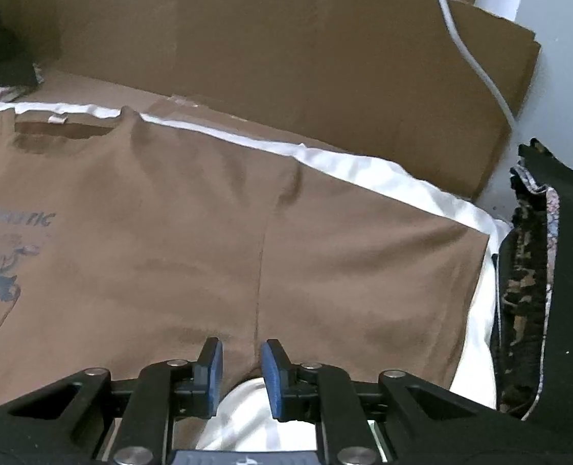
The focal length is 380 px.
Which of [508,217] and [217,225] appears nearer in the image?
[217,225]

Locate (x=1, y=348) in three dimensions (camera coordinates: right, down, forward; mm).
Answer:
(-188, 76, 192)

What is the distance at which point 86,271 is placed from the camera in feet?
0.820

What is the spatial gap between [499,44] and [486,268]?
0.216 m

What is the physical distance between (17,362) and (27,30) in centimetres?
71.0

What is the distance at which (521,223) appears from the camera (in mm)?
282

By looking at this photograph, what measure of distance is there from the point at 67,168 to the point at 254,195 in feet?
0.624

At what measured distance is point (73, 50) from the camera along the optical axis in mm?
559

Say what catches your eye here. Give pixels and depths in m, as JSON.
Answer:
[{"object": "brown T-shirt", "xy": [161, 237], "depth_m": 0.285}]

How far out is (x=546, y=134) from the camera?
0.334m

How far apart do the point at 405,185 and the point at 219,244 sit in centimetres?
19.0

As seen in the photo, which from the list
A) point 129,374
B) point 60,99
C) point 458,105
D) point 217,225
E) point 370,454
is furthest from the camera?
point 60,99

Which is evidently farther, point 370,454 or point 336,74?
point 336,74

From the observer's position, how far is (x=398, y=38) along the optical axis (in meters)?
0.344

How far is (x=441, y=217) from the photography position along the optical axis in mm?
329

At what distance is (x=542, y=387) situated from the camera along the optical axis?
0.161m

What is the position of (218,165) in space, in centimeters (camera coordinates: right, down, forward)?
(-6.6, -6.6, 36.4)

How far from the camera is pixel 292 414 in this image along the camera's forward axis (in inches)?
3.56
